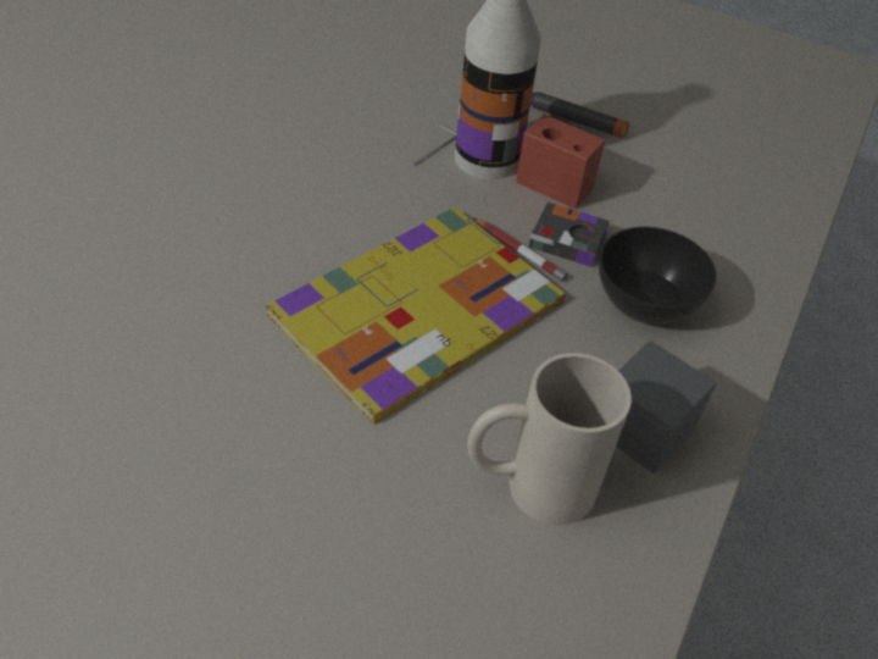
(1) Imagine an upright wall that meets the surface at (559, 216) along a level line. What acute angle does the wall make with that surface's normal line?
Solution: 0°.
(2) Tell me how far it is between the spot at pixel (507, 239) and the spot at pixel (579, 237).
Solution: 6.8 cm.
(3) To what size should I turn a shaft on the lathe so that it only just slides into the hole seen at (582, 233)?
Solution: 2.6 cm.
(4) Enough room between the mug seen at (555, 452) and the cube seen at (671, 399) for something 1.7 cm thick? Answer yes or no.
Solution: Yes.
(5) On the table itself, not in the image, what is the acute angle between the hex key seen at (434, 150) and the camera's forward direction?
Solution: 36°.
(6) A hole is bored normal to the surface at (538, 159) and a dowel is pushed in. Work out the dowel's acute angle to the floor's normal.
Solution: 90°.
